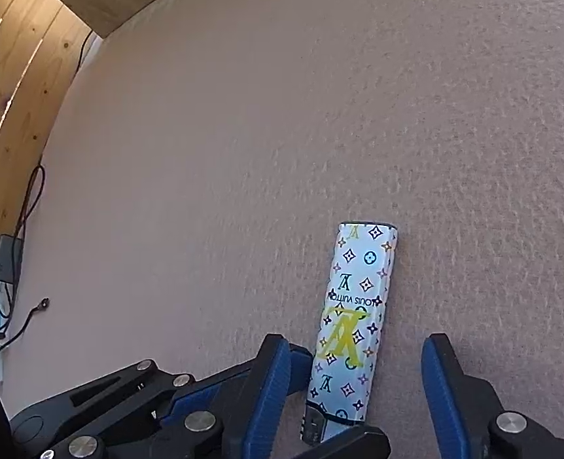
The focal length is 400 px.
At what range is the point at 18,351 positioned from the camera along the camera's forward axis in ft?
1.40

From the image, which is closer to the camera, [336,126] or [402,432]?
[402,432]

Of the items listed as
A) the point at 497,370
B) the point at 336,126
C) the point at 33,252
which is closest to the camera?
the point at 497,370

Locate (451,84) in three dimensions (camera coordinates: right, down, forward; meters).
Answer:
(0.064, -0.057, 0.140)

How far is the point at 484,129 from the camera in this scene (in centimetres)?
12.6

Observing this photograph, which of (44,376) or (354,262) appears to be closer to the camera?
(354,262)

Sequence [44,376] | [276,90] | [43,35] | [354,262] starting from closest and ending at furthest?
1. [354,262]
2. [276,90]
3. [44,376]
4. [43,35]

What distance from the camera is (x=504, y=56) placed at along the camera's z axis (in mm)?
128

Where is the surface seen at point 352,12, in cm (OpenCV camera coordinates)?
(3.3, -11.5, 19.0)

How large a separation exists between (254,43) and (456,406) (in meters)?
0.23

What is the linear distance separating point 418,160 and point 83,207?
0.32 m

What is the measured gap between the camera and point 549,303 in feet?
0.32

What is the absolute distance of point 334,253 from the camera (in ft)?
0.47

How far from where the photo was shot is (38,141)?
564 mm

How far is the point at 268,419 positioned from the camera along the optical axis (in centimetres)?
8.7

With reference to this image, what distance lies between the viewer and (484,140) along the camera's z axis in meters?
0.12

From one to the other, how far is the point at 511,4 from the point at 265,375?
167 mm

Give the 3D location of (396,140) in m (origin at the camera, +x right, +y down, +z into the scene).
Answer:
(0.043, -0.035, 0.149)

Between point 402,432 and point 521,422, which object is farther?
point 402,432

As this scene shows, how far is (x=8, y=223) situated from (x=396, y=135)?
24.50 inches

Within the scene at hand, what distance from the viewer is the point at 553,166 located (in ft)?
0.35

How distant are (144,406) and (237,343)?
5.5cm

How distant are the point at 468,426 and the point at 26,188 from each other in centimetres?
67.4
